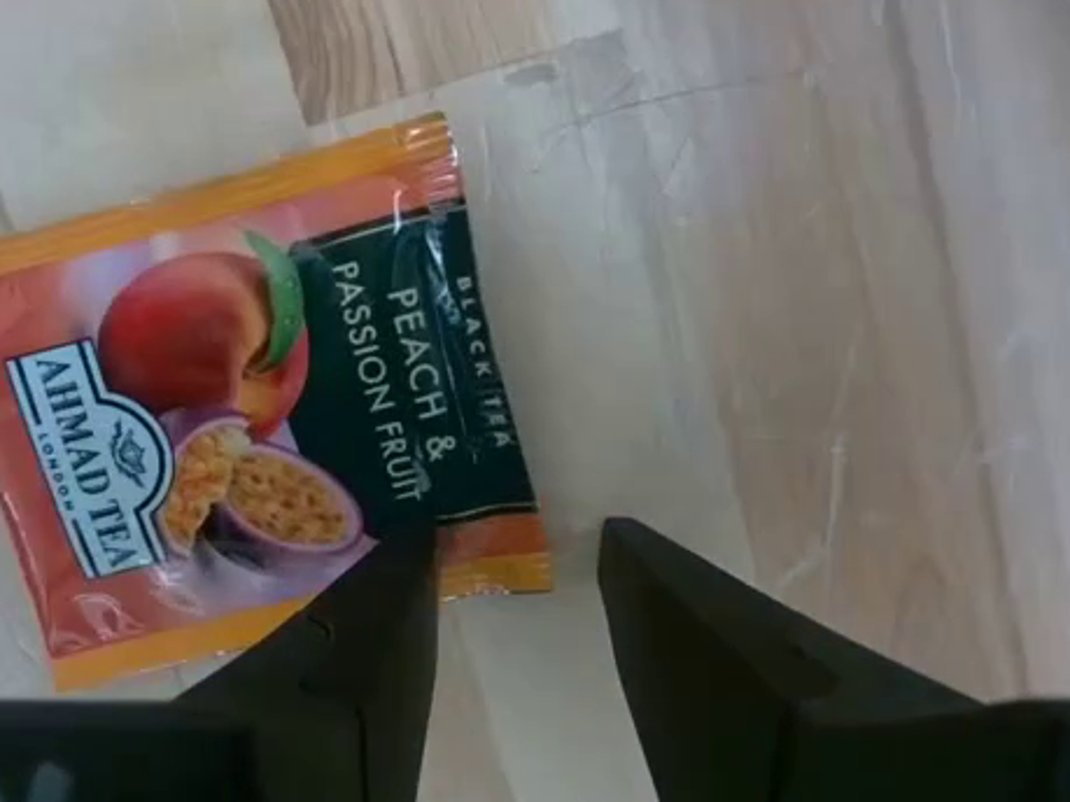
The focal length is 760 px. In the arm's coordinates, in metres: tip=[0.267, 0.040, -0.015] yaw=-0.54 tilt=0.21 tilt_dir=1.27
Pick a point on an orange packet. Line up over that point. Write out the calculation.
Orange packet: at (210, 346)
Where the gripper would land: (523, 542)
Gap right in the picture ≈ -0.043 m
Gap up in the picture ≈ 0.028 m
Picture right, in the arm's axes = (cos(yaw), sin(yaw)) = (cos(-0.54), sin(-0.54)) = (0.858, -0.514)
Picture up, in the arm's axes = (-sin(yaw), cos(yaw)) = (0.514, 0.858)
Move = gap right * picture right + gap up * picture up = -0.043 * (0.858, -0.514) + 0.028 * (0.514, 0.858) = (-0.023, 0.046) m
New position = tip + move = (0.267, 0.040) + (-0.023, 0.046) = (0.244, 0.086) m
Distance to move = sqrt((-0.023)^2 + 0.046^2) = 0.051 m
Already lined up (within 0.02 m)? 0.051 >= 0.02, so no
